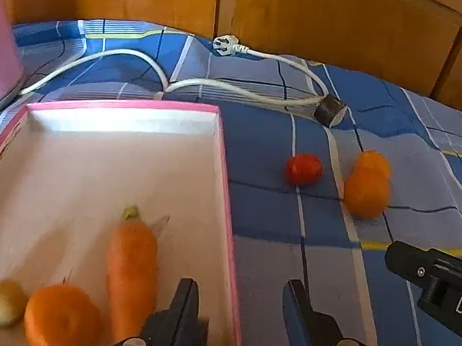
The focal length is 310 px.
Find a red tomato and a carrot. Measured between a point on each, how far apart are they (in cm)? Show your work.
Red tomato: pixel (304, 168), depth ≈ 23.6 cm
Carrot: pixel (131, 259), depth ≈ 14.9 cm
Difference across the image ≈ 12.0 cm
Depth difference = 23.6 − 14.9 = 8.7 cm
Distance = √(difference across the image² + depth difference²) = √(12.0² + 8.7²) = 14.8 cm
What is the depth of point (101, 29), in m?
0.36
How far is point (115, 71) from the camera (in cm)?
31.1
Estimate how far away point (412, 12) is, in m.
0.34
